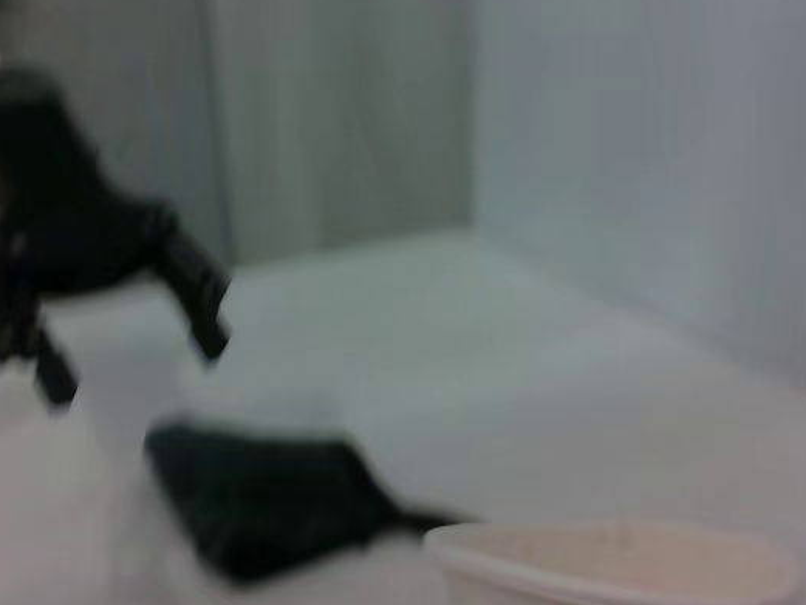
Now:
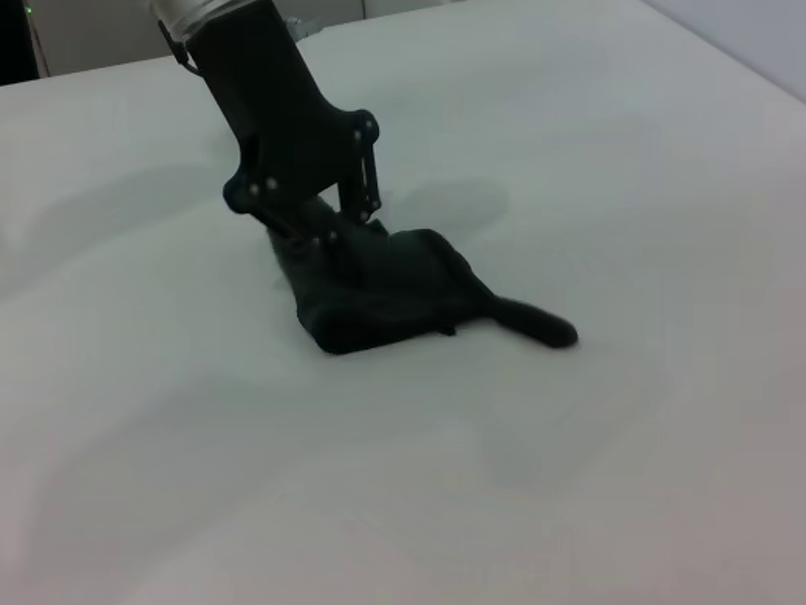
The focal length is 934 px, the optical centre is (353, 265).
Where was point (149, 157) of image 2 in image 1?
[25, 400]
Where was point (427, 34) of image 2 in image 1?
[309, 276]
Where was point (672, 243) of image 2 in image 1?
[574, 444]
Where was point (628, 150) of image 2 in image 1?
[516, 365]
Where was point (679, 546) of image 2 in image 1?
out of view
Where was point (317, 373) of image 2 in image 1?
[222, 604]
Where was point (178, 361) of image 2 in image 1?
out of view
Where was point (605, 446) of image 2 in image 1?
out of view
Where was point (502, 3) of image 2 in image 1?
[377, 249]
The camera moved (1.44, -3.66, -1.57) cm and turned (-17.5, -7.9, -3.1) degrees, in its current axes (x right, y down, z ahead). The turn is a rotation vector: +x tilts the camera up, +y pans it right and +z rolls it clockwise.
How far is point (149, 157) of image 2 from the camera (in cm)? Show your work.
Match in image 1: (25, 400)
Lens distortion: small
Corrected for the turn = (25, 400) rotated by (17.5, 7.9, 3.1) degrees = (164, 98)
Disparity in y = 98 - 157 = -59 px
Pixels from centre = 98 - 265 = -167 px
Depth = (focal length × move down - pixels from centre × move ahead) / disparity = (934 × (-3.66) - (-167) × (-1.57)) / (-59) = (-3418.44 - 262.19) / (-59) = -3680.63 / (-59) = 62.4 cm
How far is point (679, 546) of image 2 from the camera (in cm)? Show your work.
Match in image 1: out of view, so can't triangulate
Depth ≈ 35.0 cm
